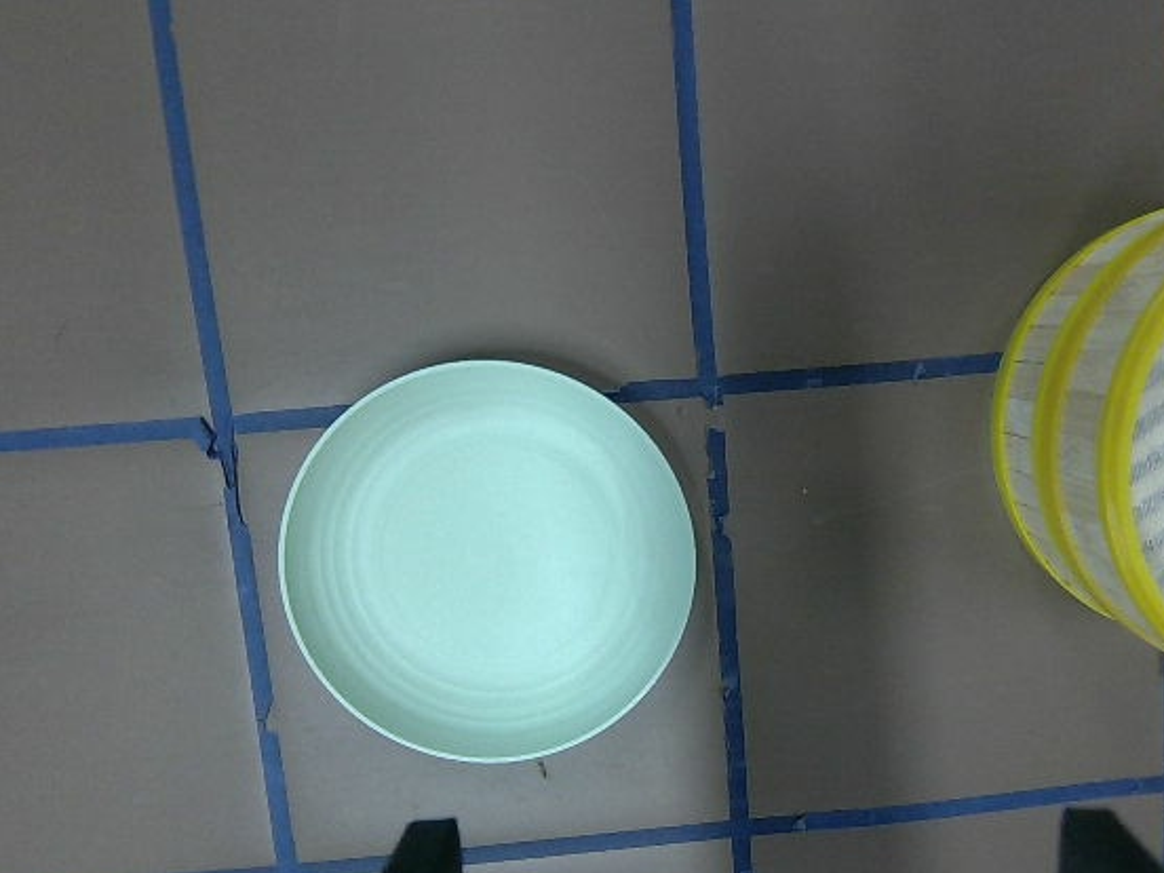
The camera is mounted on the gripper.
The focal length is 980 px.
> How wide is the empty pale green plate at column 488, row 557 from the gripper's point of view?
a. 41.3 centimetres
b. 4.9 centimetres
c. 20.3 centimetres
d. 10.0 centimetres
c.
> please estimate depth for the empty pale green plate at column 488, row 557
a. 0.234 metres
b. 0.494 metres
b.
